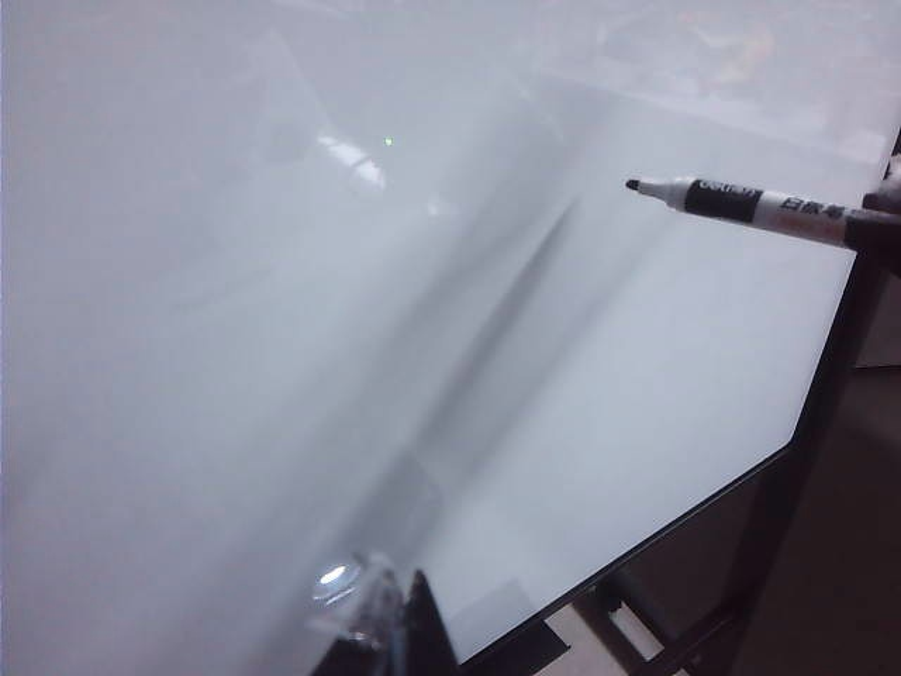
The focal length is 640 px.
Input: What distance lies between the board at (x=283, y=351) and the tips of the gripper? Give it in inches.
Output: 7.2
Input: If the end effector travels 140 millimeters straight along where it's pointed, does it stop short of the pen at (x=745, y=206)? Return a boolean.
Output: true
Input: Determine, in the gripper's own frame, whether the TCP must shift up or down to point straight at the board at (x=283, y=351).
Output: down
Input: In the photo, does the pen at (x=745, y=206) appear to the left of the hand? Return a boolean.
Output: false
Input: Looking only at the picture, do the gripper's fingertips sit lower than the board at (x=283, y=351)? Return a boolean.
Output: true
